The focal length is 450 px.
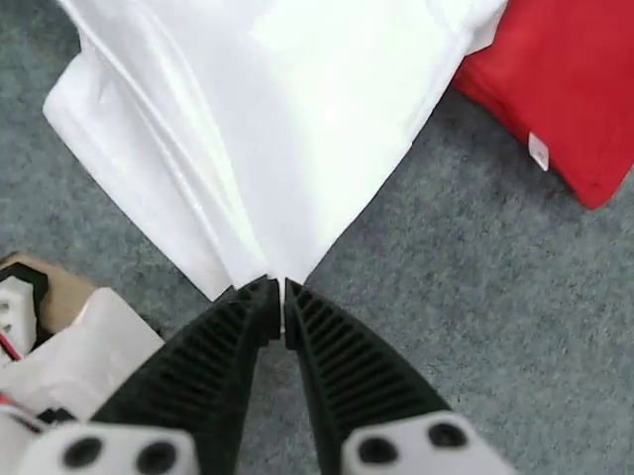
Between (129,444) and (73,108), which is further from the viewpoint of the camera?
(73,108)

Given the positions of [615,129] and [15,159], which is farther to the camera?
[615,129]

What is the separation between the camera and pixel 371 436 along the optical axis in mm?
76

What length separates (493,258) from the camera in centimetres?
26.5

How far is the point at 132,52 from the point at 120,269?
9.5 cm

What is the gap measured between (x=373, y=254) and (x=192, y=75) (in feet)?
0.421

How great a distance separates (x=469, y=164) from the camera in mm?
245

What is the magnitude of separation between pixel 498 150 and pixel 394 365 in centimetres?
19.0

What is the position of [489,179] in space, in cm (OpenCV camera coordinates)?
(9.9, -2.9, 25.2)

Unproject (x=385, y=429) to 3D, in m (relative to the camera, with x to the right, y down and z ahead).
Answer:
(0.013, 0.034, 0.077)

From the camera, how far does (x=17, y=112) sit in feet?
0.588

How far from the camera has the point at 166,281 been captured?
21.1 centimetres

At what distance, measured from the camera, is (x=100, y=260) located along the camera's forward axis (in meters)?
0.201

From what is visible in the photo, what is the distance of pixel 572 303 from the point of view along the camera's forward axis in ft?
0.959

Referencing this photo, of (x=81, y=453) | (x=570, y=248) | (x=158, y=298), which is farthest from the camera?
(x=570, y=248)

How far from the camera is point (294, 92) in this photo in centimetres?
17.9

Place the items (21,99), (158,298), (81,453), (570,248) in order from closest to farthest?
(81,453), (21,99), (158,298), (570,248)

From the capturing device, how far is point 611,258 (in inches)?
11.61

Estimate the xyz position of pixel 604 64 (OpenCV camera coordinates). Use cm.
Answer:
(15.1, -8.6, 23.1)

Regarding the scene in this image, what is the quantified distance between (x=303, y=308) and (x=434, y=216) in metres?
0.146

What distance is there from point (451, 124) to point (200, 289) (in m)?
0.153

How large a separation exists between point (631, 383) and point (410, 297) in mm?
206

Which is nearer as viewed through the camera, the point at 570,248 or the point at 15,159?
the point at 15,159
